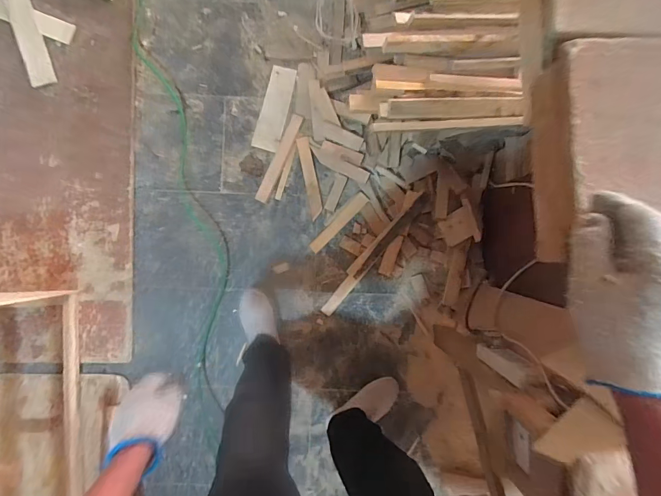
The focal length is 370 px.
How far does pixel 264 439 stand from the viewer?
0.66 m

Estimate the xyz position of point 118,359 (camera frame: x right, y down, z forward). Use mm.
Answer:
(-640, 338, 1133)

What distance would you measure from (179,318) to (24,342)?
0.46 m

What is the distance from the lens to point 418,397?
114.9 cm

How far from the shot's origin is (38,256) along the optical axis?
1144 mm

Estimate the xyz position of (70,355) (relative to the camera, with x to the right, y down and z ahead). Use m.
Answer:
(-0.776, 0.322, 1.119)

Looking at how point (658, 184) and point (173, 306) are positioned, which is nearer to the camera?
point (658, 184)

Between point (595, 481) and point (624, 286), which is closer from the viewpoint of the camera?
point (624, 286)

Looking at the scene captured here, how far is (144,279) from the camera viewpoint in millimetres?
1135

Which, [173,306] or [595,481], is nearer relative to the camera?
[595,481]

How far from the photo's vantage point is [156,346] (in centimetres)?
113.8

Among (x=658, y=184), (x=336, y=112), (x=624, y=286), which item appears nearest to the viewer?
(x=624, y=286)

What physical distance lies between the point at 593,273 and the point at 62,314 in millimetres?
1313

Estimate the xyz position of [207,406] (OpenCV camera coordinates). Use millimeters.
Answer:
(-370, 479, 1132)

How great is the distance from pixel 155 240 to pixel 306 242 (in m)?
0.46

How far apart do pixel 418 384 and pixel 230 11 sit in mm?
1271

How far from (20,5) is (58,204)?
0.59 metres

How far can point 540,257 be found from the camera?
0.41 meters

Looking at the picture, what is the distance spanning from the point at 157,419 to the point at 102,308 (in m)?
0.76

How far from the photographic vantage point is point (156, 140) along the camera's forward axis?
1143 millimetres

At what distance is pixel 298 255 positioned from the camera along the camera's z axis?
1.13 meters

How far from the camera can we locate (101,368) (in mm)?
1131

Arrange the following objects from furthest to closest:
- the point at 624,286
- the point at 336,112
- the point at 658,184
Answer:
1. the point at 336,112
2. the point at 658,184
3. the point at 624,286
